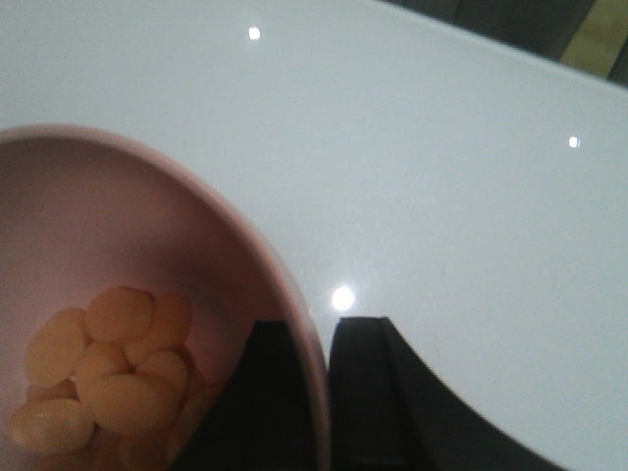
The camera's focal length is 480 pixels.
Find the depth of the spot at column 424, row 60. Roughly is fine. Roughly 54 centimetres
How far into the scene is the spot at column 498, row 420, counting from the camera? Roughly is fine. Roughly 32 centimetres
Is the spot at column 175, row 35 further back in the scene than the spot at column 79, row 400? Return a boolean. True
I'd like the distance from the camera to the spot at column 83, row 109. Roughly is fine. Roughly 48 centimetres
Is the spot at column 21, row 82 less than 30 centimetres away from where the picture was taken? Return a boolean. False
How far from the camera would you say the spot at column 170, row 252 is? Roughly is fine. Roughly 15 centimetres
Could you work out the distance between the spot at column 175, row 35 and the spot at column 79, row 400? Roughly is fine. Roughly 49 centimetres
